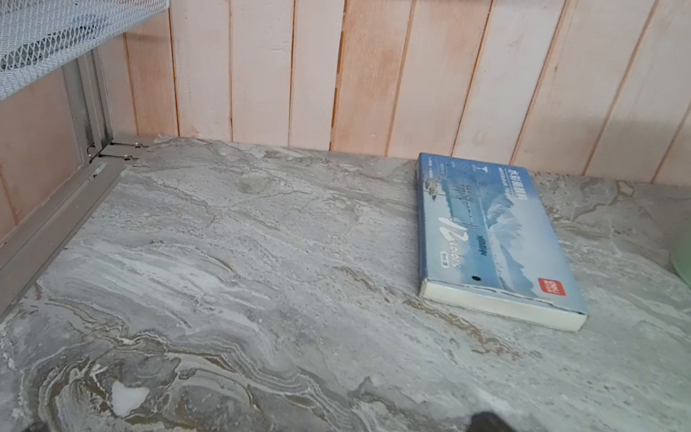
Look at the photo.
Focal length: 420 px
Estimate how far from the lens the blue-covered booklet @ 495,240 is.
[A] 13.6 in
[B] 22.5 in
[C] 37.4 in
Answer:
A
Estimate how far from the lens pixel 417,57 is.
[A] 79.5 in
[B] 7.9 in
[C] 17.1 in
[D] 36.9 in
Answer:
C
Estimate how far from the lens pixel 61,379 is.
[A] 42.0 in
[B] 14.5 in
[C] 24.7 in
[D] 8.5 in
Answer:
D
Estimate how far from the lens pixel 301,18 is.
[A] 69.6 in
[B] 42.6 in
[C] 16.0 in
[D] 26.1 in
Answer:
C
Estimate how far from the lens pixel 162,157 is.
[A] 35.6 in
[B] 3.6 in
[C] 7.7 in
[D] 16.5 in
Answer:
D
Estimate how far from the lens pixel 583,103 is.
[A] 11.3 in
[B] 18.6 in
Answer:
B
